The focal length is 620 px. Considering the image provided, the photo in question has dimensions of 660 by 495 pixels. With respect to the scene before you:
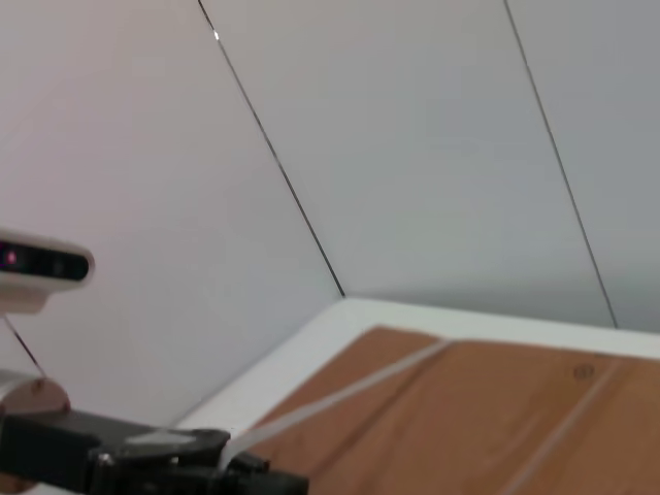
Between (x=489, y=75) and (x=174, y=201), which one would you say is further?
(x=174, y=201)

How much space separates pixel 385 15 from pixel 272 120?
11.08 inches

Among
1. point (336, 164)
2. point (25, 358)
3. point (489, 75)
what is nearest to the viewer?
point (489, 75)

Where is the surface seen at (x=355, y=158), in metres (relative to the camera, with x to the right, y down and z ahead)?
(0.024, -0.119, 0.817)

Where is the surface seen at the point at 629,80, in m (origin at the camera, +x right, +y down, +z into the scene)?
(0.241, -0.138, 0.519)

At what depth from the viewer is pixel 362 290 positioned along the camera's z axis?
96.9cm

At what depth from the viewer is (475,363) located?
1.316 feet

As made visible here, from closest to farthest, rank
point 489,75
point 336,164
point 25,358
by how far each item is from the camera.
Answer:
point 489,75
point 25,358
point 336,164

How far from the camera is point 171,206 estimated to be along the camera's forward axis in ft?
2.84

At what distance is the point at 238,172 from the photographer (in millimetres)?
916

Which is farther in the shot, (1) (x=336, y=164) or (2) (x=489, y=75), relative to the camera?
(1) (x=336, y=164)

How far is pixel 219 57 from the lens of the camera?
889 mm

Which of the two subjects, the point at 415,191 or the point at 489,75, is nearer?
the point at 489,75

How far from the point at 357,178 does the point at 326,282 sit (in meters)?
0.23

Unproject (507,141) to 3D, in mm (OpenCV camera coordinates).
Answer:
(174, -109, 637)

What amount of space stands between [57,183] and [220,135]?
22.8 cm

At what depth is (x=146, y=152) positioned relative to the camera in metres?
0.85

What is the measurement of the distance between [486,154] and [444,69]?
98mm

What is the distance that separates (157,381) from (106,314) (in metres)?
0.12

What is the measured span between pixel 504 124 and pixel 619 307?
0.725 feet

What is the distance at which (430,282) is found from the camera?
0.84 m

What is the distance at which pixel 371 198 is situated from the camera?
836 mm

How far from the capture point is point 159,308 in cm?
86.0
